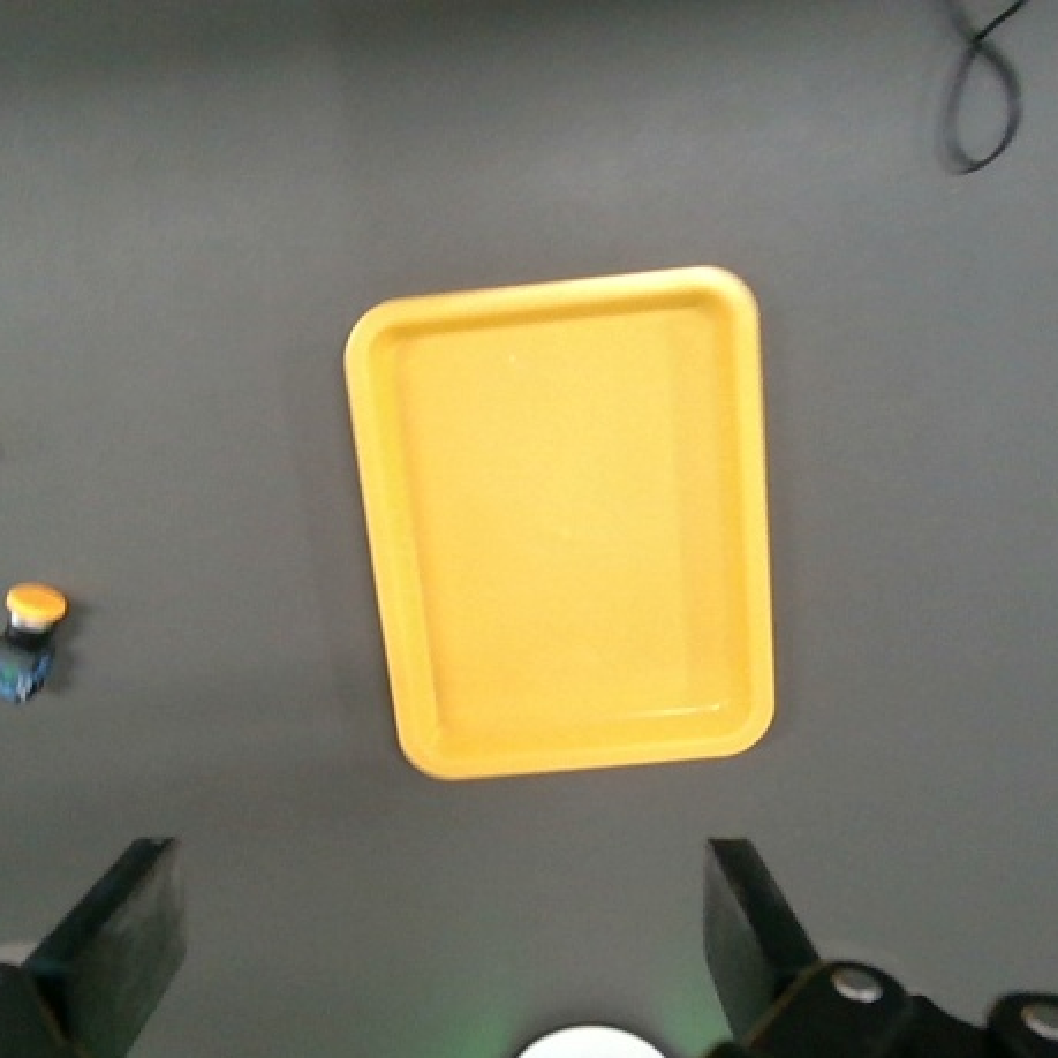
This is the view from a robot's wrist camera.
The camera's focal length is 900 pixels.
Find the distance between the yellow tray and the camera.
615 mm

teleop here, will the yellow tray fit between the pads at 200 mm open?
No

